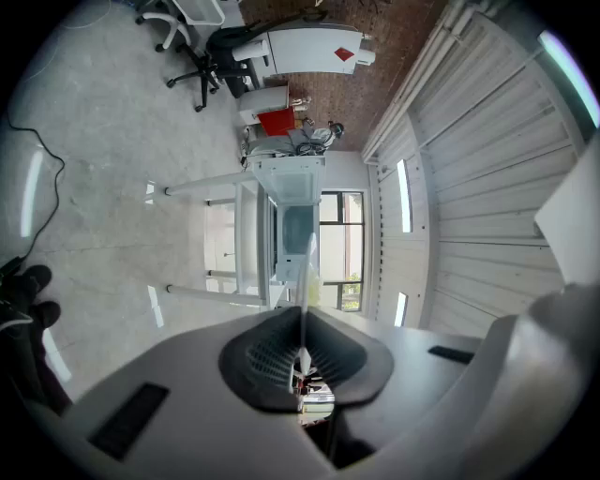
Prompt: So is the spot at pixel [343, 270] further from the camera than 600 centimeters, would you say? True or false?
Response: false

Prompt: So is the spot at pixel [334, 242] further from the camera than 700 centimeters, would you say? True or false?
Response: false

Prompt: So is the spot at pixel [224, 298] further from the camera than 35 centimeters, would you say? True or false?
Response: true

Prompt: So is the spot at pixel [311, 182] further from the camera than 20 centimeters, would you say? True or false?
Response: true

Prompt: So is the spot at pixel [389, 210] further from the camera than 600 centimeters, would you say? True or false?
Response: false

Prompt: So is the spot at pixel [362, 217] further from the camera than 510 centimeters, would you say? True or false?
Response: false

